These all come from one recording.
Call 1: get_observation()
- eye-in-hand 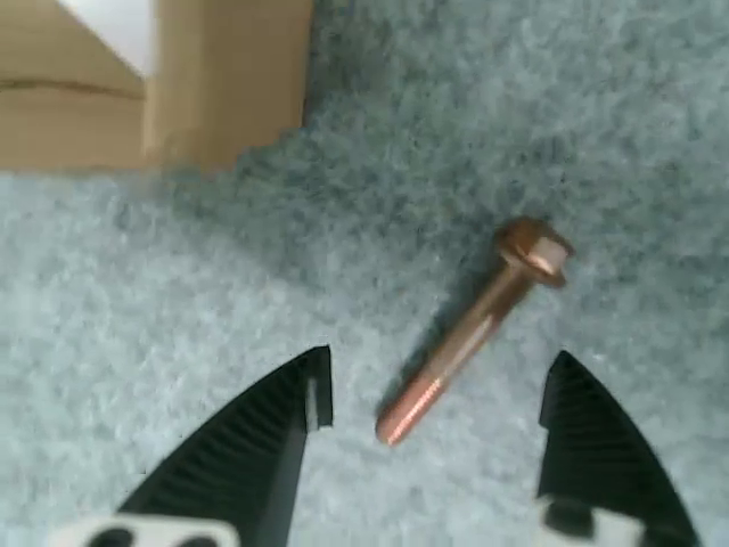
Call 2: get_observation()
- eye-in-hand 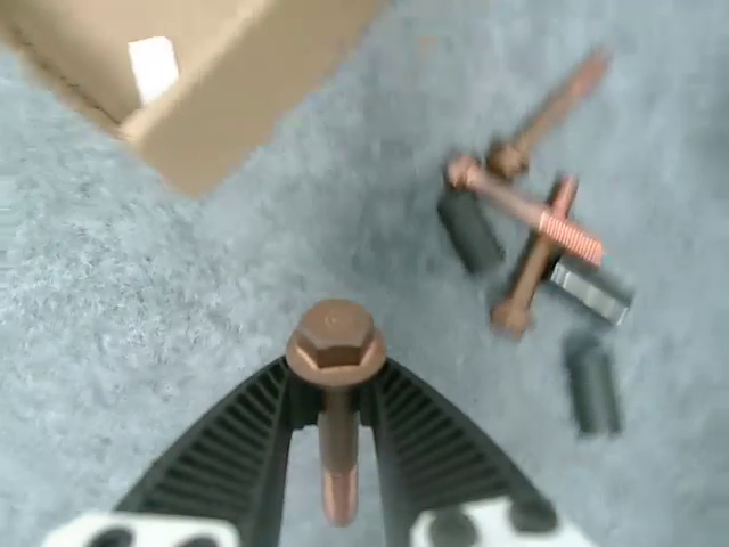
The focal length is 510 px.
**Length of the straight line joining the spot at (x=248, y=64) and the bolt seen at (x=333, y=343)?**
About 5.1 in

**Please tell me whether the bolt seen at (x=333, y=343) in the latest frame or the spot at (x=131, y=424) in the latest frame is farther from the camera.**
The spot at (x=131, y=424) in the latest frame

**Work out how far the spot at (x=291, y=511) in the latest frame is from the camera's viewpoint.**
About 8.6 in

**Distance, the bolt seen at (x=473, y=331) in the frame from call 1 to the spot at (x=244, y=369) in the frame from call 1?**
About 2.7 in

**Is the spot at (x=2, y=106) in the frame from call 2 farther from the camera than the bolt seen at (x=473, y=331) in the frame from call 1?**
Yep

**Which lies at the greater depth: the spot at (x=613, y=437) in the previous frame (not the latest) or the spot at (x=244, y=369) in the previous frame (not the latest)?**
The spot at (x=244, y=369) in the previous frame (not the latest)

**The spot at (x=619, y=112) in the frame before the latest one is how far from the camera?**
About 4.8 in

